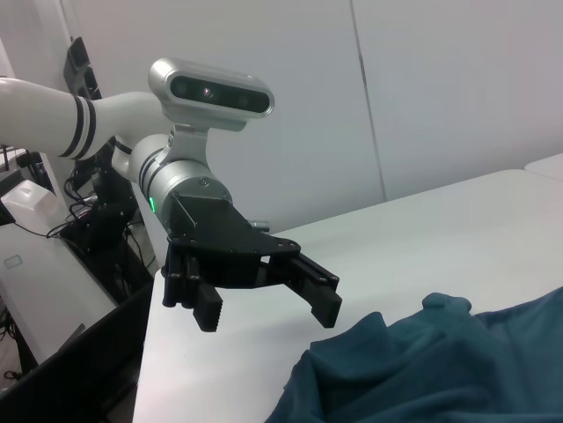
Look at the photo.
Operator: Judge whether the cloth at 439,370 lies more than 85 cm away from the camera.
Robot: No.
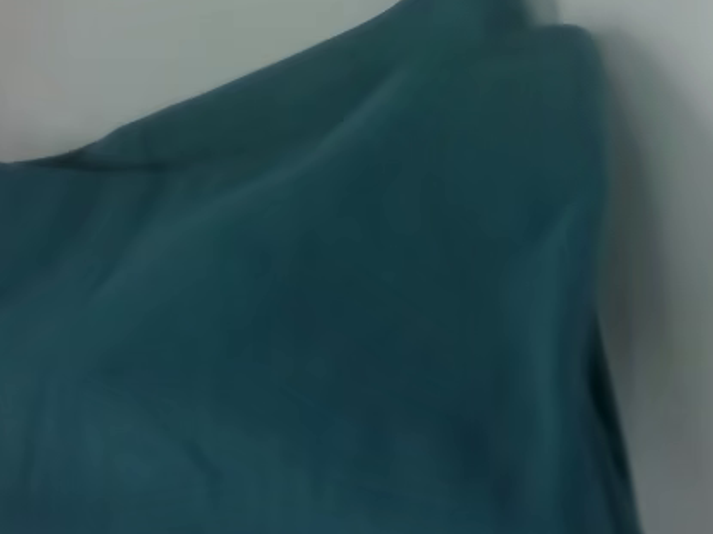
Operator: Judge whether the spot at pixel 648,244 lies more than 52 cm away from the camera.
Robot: No.
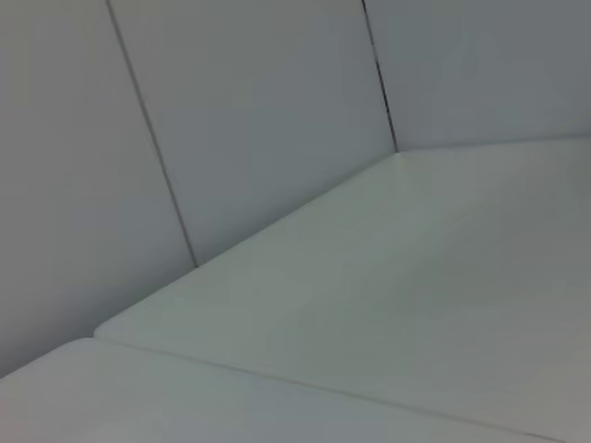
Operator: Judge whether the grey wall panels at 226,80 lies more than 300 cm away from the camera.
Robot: No.
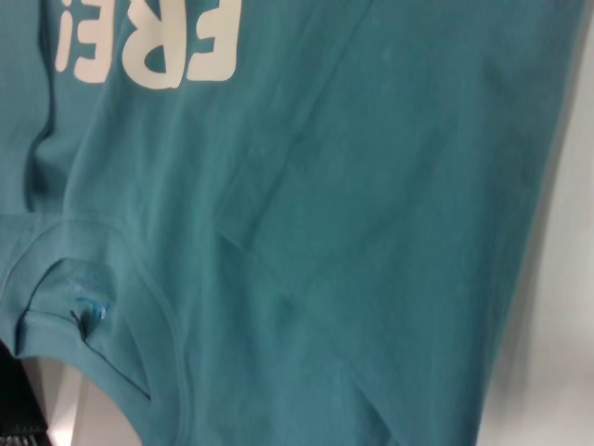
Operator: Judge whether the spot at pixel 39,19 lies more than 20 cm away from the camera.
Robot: Yes.
